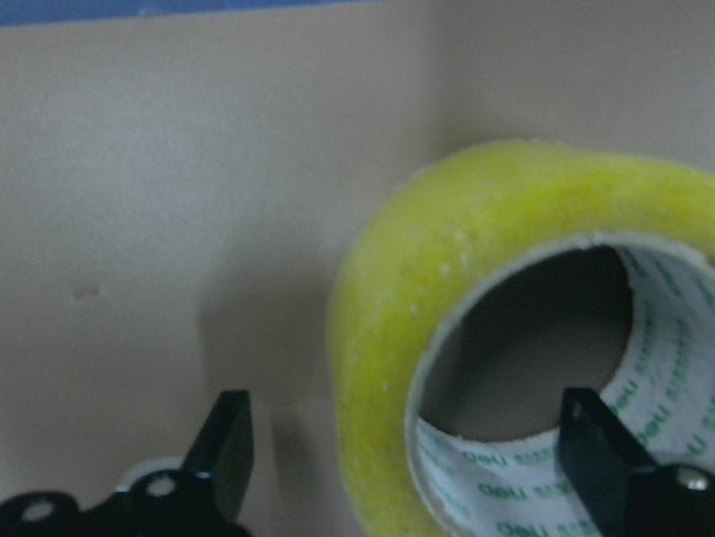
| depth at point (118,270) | 15.8 cm. |
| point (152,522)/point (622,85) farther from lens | Point (622,85). |
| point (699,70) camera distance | 15.7 cm. |
